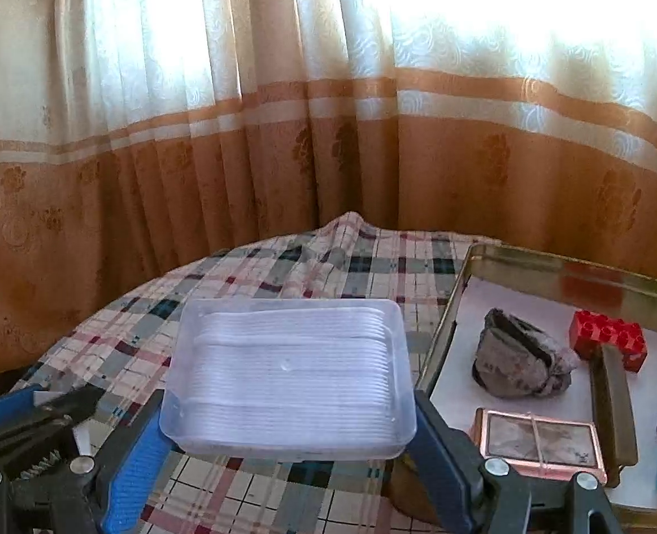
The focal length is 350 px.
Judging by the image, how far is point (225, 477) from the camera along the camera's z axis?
0.149 metres

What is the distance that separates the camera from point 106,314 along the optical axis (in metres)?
0.272

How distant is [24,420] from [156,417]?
7.6 cm

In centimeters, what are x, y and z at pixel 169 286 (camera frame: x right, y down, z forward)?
(-15.0, 1.7, 30.6)

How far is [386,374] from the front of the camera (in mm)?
107

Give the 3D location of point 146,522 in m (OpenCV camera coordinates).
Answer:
(-0.087, 0.125, 0.119)

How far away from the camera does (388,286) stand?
305 millimetres

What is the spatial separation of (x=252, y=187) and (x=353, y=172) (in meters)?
0.216

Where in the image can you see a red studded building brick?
(608, 337)

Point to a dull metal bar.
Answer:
(614, 410)

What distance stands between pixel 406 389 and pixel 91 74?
1.266m

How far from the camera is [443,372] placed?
20.2 centimetres

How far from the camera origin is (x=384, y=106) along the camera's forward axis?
17.96 inches

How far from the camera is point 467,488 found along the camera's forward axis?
0.064 metres

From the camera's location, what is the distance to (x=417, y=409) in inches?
3.78

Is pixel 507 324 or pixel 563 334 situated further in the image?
pixel 563 334

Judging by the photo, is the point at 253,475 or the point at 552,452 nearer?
the point at 552,452

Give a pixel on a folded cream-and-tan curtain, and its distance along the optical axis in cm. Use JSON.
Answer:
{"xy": [227, 139], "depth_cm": 62.1}

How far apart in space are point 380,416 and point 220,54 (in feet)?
2.160

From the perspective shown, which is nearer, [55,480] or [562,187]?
[55,480]

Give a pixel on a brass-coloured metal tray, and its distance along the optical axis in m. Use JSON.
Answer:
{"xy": [560, 266], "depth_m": 0.233}

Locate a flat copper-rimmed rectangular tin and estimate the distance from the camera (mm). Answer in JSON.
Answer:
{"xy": [538, 441], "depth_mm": 126}
